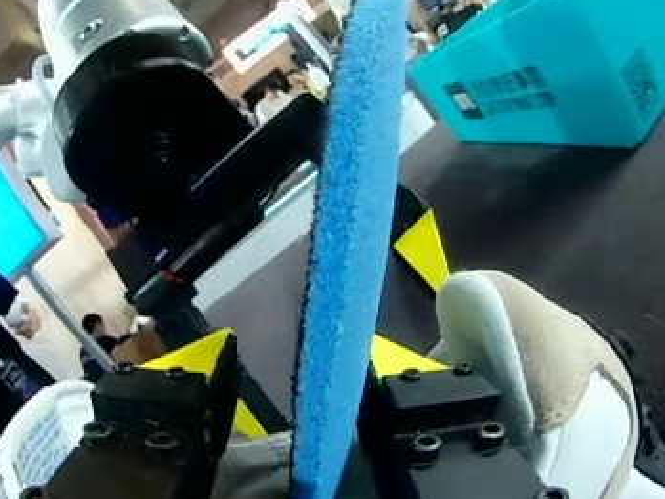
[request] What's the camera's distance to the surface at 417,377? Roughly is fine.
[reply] roughly 9 cm
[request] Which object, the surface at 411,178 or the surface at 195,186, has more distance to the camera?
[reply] the surface at 411,178
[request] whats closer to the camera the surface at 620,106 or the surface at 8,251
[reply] the surface at 620,106
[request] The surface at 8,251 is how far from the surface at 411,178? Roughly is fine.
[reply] roughly 135 cm
